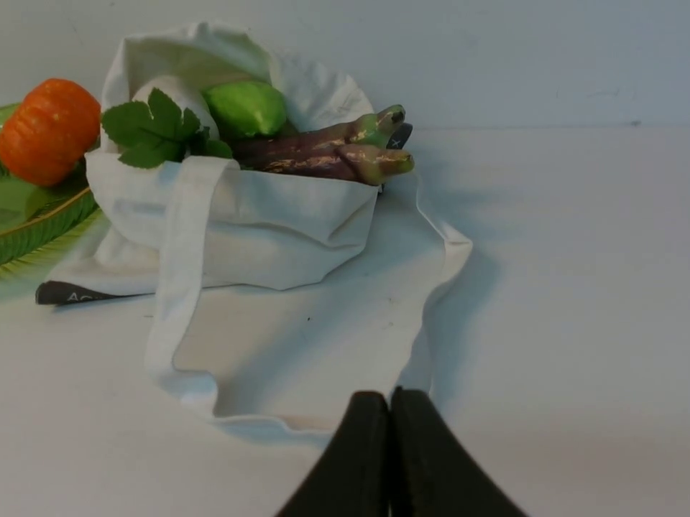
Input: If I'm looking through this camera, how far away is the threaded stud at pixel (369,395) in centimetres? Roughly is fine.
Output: I'd need a view that shows the threaded stud, and this one doesn't.
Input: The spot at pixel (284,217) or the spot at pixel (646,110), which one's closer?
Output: the spot at pixel (284,217)
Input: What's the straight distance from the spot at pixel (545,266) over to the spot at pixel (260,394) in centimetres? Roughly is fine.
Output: 19 centimetres
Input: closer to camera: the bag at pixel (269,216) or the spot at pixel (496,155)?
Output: the bag at pixel (269,216)
